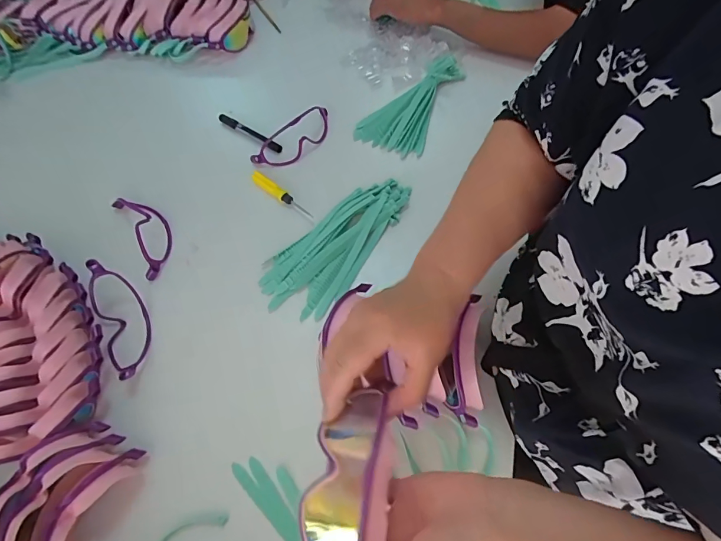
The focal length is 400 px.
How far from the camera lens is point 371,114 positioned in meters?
0.687

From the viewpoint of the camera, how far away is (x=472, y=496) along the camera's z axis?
0.245 m

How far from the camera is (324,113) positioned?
0.695m

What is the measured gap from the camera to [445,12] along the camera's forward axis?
2.436 feet

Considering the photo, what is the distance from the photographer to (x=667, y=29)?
7.72 inches

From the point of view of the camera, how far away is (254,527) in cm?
44.7

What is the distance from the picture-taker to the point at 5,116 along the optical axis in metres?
0.743

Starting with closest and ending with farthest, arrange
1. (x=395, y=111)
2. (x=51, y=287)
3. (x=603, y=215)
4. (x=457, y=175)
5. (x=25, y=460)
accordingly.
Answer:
(x=603, y=215)
(x=25, y=460)
(x=51, y=287)
(x=395, y=111)
(x=457, y=175)

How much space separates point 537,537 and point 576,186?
21.1 cm

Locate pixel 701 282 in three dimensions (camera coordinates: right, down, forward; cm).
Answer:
(15.7, 0.5, 18.4)

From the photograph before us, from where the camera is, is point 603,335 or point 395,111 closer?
point 603,335

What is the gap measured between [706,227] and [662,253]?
20mm

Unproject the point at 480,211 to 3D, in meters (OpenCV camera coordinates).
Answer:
(0.111, -0.055, 0.369)

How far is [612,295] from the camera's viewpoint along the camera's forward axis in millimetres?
236

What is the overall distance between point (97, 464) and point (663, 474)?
507mm

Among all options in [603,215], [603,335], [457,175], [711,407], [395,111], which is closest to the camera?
[711,407]

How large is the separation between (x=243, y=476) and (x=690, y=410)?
0.435 meters

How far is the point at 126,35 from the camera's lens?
78.1cm

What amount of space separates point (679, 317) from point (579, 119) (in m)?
0.154

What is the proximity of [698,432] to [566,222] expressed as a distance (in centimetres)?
14.0

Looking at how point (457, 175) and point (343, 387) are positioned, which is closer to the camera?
point (343, 387)

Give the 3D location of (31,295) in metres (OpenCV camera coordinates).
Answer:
(-0.422, 0.031, 0.512)
